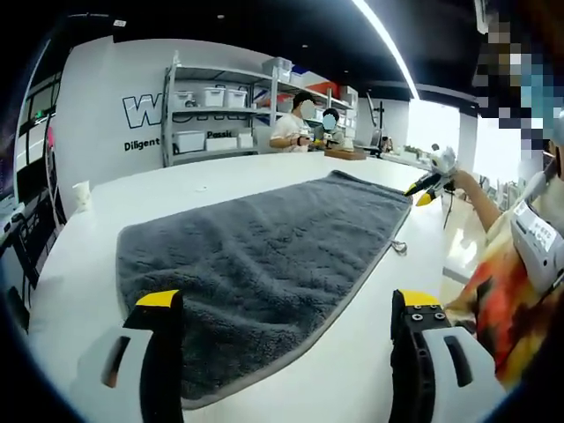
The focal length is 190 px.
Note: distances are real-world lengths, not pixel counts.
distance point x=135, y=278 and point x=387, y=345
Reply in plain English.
The actual distance between point x=135, y=278 and point x=387, y=345 is close to 27.3 centimeters.
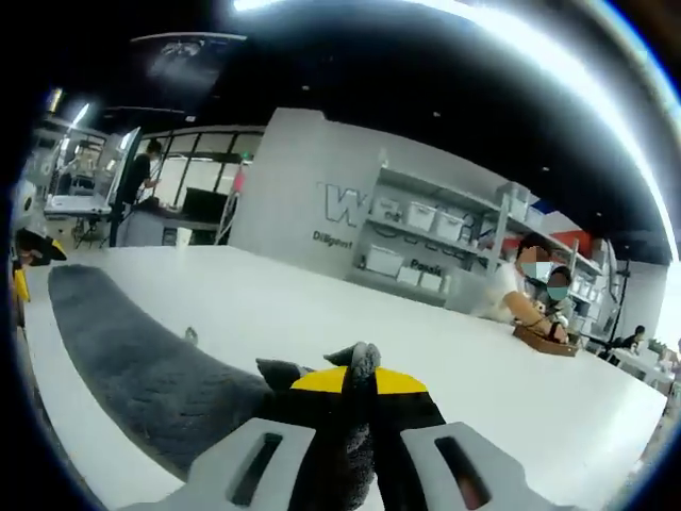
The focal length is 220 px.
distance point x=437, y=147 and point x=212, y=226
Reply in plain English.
The actual distance between point x=437, y=147 and point x=212, y=226 is close to 327.8 centimeters.
